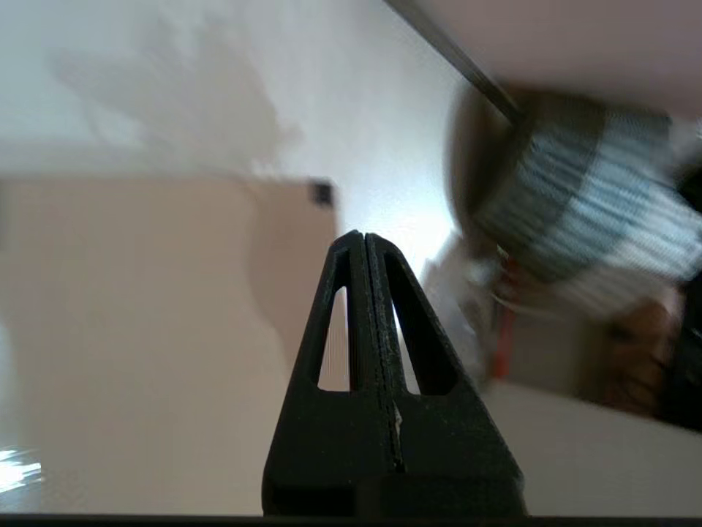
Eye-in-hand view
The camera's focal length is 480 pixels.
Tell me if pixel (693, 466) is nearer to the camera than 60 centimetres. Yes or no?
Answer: no
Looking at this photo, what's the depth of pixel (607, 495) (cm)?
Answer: ~77.3 centimetres
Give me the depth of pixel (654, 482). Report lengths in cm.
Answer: ~76.2 centimetres
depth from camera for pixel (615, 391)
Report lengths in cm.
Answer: ~91.4 centimetres
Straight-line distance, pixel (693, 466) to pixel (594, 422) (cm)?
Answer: ~14.5 centimetres
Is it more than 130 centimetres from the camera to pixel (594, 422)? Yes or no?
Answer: no
